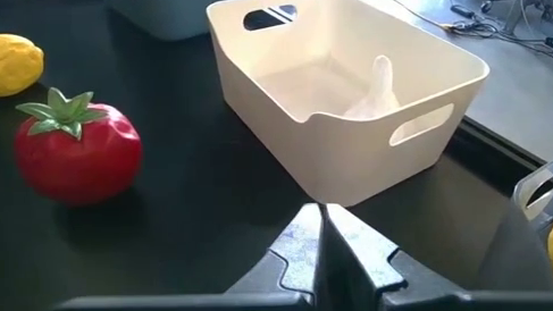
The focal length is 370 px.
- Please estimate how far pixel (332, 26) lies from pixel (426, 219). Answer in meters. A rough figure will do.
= 0.22
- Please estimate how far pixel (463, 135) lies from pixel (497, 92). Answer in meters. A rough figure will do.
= 1.98
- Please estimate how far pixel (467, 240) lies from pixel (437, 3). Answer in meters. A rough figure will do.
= 3.23
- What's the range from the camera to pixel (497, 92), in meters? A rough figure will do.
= 1.95
